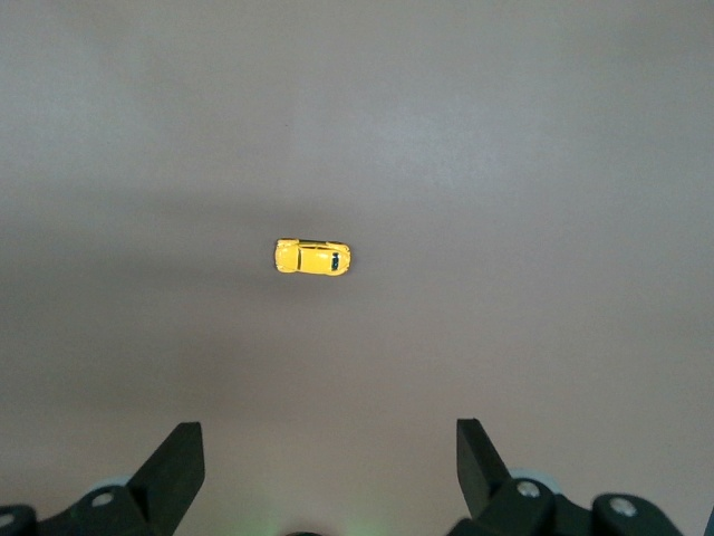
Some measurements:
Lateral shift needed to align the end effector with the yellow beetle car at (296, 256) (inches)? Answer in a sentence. I need to move sideways to line up with the yellow beetle car at (296, 256), and the move is 2.8 inches left.
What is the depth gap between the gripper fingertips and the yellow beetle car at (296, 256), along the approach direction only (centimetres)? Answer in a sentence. The forward offset of the yellow beetle car at (296, 256) from the gripper's fingertips along the approach axis is 43.3 centimetres.
